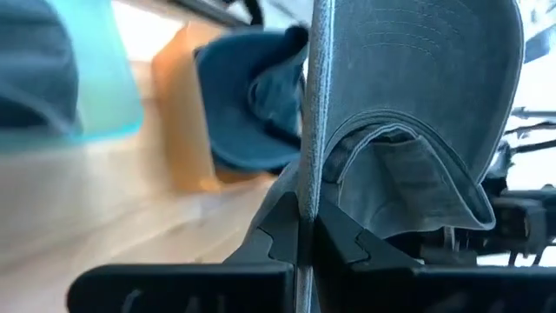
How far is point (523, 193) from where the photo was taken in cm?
35.1

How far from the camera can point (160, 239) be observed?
0.936ft

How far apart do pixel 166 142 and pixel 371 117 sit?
24.1cm

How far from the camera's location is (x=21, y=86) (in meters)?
0.189

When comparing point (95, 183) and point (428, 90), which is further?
point (95, 183)

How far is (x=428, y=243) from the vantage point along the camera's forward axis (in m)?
0.323

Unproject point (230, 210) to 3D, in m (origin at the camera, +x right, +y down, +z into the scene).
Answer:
(-0.069, 0.072, 0.391)

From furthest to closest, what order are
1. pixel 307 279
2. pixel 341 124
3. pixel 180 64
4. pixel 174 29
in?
1. pixel 174 29
2. pixel 180 64
3. pixel 341 124
4. pixel 307 279

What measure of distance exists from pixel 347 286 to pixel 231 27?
0.499 metres

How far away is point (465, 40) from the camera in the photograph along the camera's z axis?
160 millimetres

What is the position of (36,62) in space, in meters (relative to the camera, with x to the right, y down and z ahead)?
(-0.173, -0.069, 0.197)

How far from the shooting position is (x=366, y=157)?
0.165 meters

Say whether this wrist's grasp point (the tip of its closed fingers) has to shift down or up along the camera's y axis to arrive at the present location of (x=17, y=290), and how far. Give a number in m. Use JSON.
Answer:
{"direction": "down", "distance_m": 0.068}

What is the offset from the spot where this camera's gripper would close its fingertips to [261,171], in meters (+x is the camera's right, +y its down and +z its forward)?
(-0.034, -0.003, 0.248)

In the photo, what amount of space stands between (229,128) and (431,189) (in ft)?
0.756

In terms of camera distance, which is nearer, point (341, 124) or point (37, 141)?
point (341, 124)

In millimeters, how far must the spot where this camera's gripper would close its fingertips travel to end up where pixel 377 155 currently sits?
78

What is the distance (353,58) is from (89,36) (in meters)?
0.256

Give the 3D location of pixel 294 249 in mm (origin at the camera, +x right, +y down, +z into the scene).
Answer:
(3, 20, 63)

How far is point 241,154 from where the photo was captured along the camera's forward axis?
33.0 centimetres

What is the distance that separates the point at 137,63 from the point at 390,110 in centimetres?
27.5

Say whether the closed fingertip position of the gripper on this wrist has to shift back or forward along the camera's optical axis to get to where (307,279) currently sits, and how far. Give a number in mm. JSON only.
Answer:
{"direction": "back", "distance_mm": 24}

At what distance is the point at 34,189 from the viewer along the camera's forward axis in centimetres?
20.4

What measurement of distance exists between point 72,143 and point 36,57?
0.069 m

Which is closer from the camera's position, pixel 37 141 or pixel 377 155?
pixel 377 155

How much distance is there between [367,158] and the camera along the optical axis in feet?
0.543

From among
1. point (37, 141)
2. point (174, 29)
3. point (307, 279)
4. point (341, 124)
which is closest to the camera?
point (307, 279)
